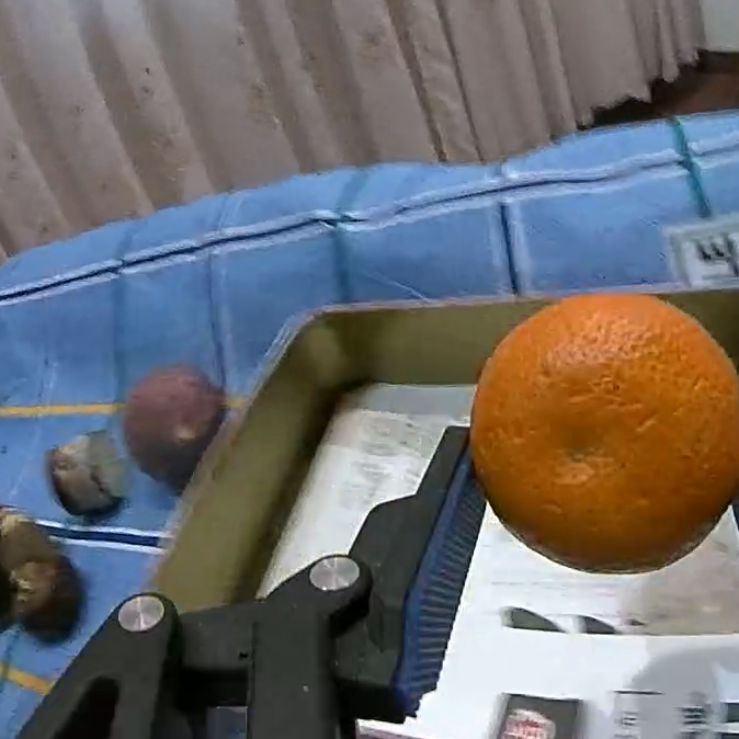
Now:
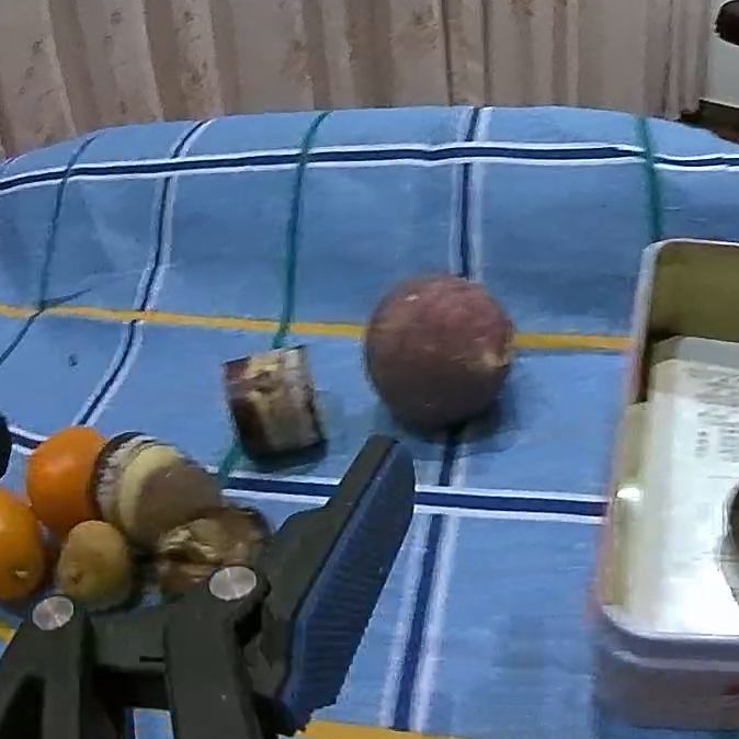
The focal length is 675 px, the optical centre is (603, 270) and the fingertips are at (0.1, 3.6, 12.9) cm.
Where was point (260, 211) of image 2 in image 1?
[98, 315]
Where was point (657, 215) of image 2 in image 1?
[343, 276]
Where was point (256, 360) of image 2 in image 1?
[63, 446]
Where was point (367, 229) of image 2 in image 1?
[160, 320]
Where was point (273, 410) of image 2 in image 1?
[73, 482]
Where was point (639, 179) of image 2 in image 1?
[327, 245]
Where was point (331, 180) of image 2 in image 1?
[136, 283]
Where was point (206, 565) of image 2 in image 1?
[25, 593]
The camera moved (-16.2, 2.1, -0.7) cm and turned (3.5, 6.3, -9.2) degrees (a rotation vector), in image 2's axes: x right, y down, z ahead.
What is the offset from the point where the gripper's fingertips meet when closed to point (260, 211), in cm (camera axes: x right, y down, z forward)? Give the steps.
Same point in image 1: (98, 315)
Lens distortion: too large to triangulate
Depth by eye: about 27.3 cm
Right of the camera: about -15.3 cm
Down from the camera: about -2.7 cm
Offset = (right, down, depth) - fingertips = (-15.3, -2.7, 27.3) - (0.1, 3.6, 12.9) = (-15.4, -6.3, 14.4) cm
Between the fingers? no
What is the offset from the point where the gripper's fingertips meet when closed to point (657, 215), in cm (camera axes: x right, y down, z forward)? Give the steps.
Same point in image 1: (343, 276)
Lens distortion: small
Without the rotation = (343, 276) rotated by (-3.5, -6.3, 9.2) degrees = (253, 269)
Disparity in x = 253 - 657 = -404 px
Pixels from centre = 253 - 603 = -350 px
Depth = (focal length * move right - pixels from centre * move ahead) / disparity = (675 * (-16.2) - (-350) * (-0.7)) / (-404) = (-10935 - 245) / (-404) = -11180 / (-404) = 27.7 cm
Right of the camera = (x - centre x) * depth / focal length = (657 - 603) * 27.7 / 675 = 2.2 cm
Down from the camera = (y - centre y) * depth / focal length = (215 - 270) * 27.7 / 675 = -2.3 cm
Offset = (right, down, depth) - fingertips = (2.2, -2.3, 27.7) - (0.1, 3.6, 12.9) = (2.1, -5.9, 14.8) cm
Between the fingers? no
